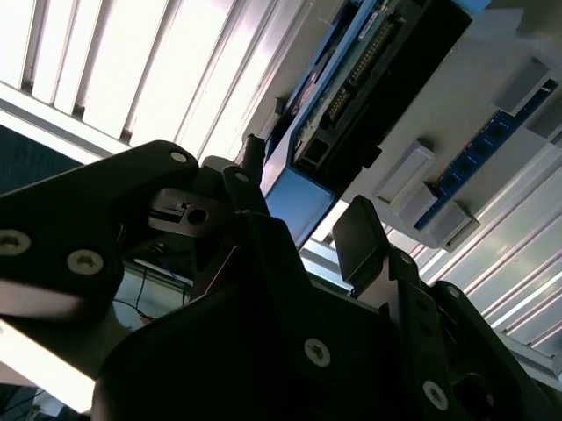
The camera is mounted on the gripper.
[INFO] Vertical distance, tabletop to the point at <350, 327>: 8 in
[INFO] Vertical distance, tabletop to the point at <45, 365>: 9 in
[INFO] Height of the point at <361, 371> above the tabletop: 9 in
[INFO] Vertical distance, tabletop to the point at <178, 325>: 9 in
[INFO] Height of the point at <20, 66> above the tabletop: 0 in
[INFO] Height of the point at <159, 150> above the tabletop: 7 in
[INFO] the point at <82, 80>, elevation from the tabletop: 0 in
